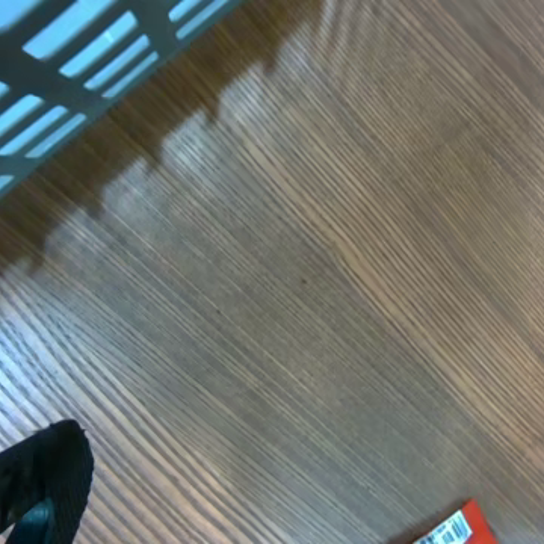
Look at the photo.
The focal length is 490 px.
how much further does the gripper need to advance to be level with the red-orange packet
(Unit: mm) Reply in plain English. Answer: 115 mm or so.
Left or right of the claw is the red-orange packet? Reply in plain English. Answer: That's right.
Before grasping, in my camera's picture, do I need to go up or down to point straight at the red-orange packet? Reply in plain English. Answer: Nudge it down.
